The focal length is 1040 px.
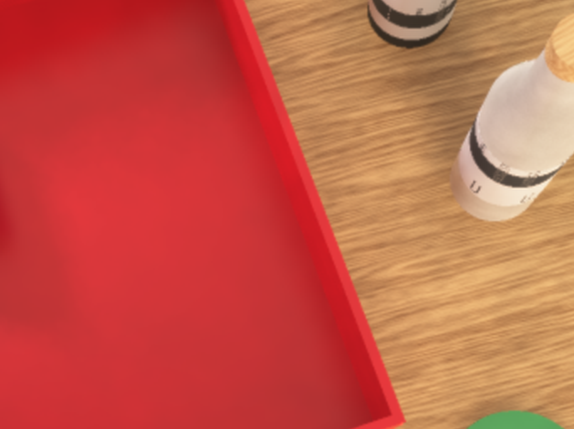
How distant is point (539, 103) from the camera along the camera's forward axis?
0.58m

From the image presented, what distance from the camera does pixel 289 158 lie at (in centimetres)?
65.7

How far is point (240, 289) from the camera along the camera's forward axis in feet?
2.39

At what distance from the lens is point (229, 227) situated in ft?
2.43

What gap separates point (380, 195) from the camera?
0.75 metres
